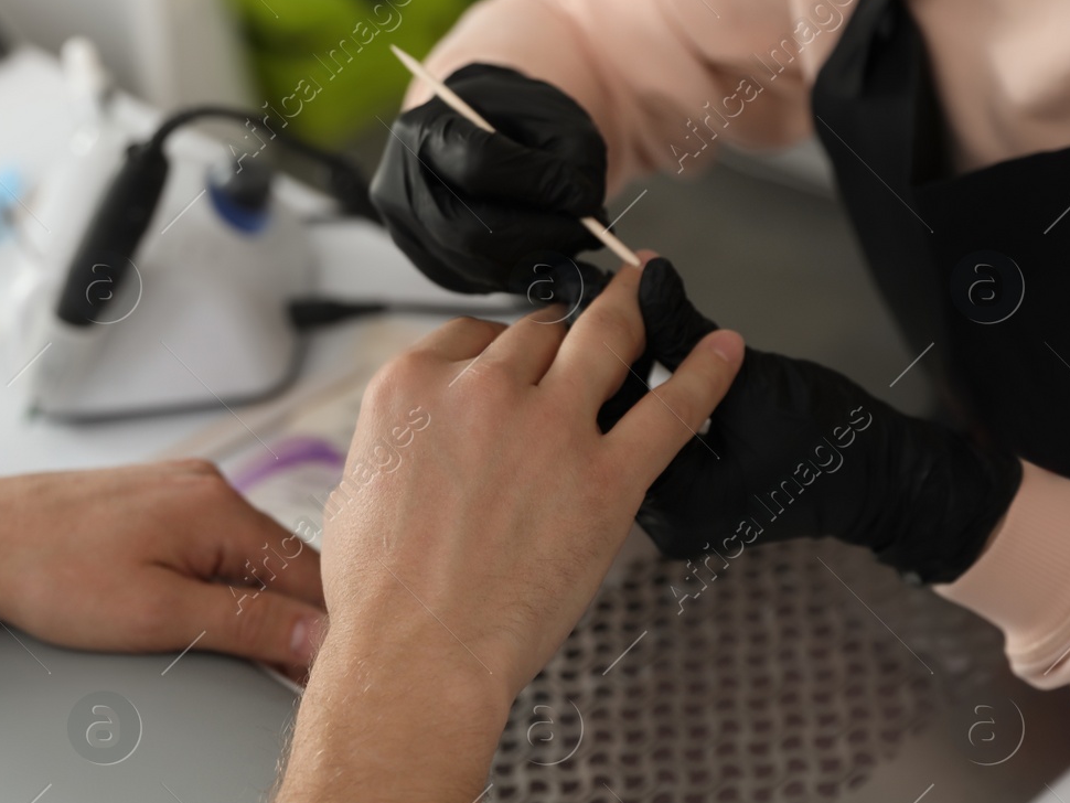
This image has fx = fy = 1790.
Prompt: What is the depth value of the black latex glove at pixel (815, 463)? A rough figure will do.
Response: 735 mm

